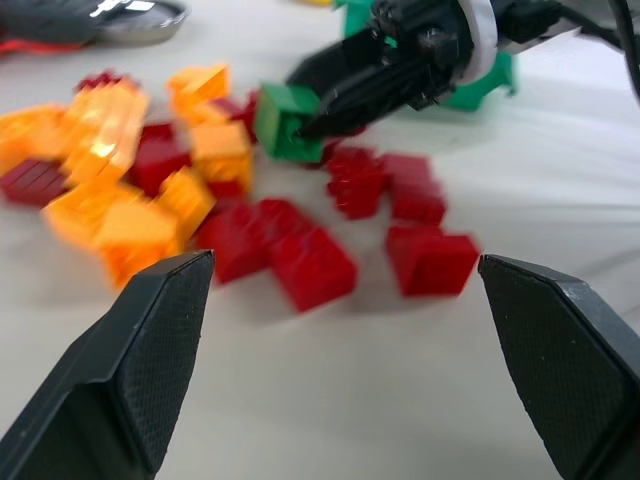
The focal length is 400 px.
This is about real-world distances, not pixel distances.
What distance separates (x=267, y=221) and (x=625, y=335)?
16.7 cm

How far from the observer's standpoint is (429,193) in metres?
0.244

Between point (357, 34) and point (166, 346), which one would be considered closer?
point (166, 346)

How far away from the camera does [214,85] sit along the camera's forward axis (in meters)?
0.302

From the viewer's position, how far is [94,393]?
0.056 metres

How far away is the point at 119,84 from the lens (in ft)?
0.854

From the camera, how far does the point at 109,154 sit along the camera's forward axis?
8.01 inches

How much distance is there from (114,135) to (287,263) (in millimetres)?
123

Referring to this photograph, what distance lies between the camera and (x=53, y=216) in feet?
0.617

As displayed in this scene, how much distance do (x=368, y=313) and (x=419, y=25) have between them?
15.3cm

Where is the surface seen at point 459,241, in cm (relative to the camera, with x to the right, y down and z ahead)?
(7.0, 0.0, 19.8)

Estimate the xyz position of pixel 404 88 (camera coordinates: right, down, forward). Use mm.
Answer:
(47, -86, 219)

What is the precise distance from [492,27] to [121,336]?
0.227 metres

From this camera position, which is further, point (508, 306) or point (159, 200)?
point (159, 200)

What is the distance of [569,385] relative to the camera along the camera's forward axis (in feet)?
0.222

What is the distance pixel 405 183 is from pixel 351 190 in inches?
1.43

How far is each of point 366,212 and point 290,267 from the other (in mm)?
80

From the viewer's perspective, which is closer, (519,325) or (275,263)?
(519,325)

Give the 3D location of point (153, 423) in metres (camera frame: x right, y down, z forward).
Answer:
(-0.029, 0.031, 0.067)

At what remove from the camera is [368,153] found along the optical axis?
0.845 ft

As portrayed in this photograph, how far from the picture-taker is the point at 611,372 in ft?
0.197
